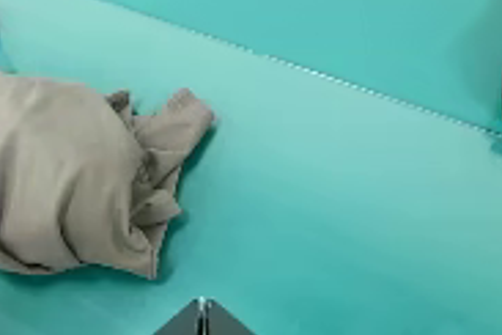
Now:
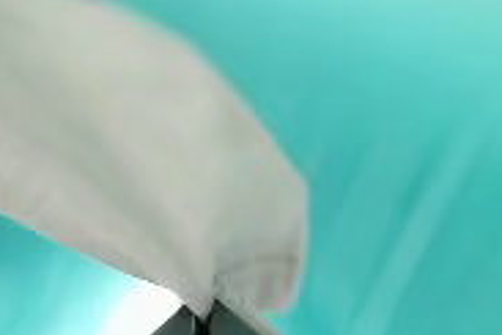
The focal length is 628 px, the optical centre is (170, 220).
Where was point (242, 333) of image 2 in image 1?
on the gripper
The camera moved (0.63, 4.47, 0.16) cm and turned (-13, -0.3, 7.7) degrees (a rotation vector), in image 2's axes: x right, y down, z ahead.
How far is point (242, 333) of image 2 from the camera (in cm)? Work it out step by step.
Same point in image 1: it moves with the camera, so can't triangulate
Depth ≈ 14.1 cm
